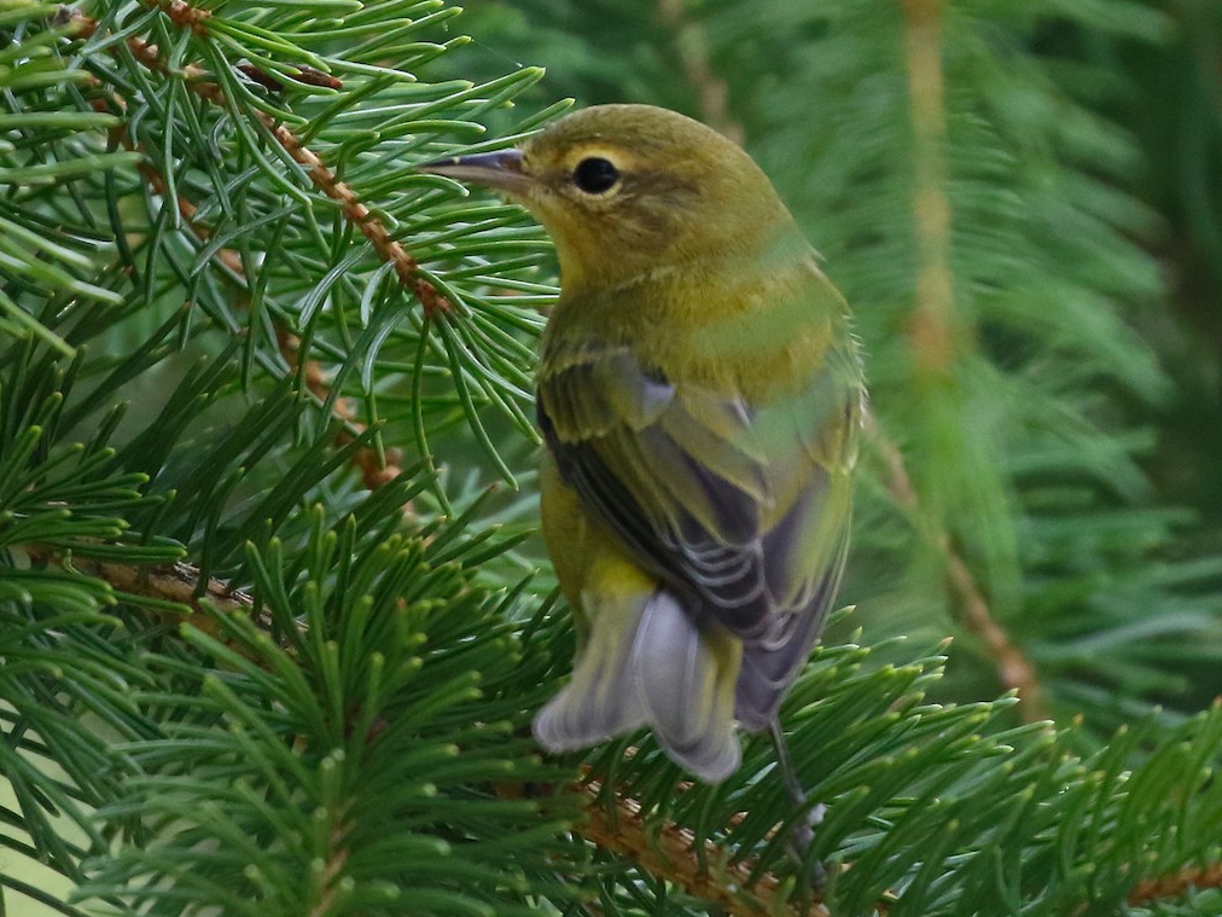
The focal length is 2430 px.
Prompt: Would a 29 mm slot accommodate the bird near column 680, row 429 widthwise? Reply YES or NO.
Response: NO

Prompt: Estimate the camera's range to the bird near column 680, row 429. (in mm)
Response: 363

